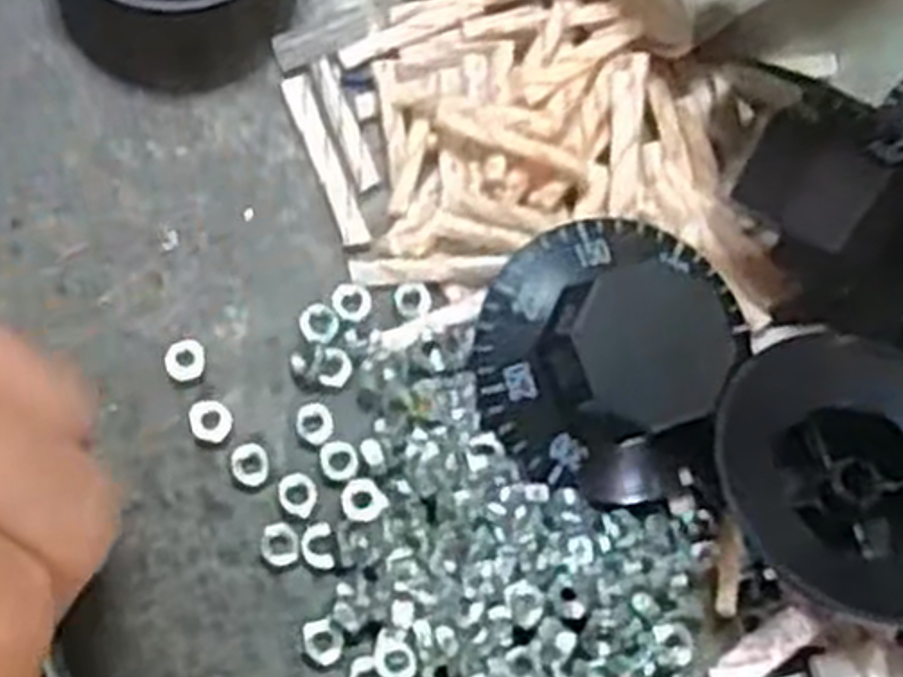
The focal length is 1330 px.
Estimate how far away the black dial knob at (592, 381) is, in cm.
22.5
